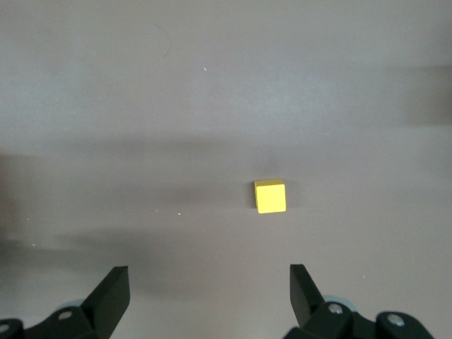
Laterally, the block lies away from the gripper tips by 0.09 m to the right.
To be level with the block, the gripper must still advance 0.31 m.
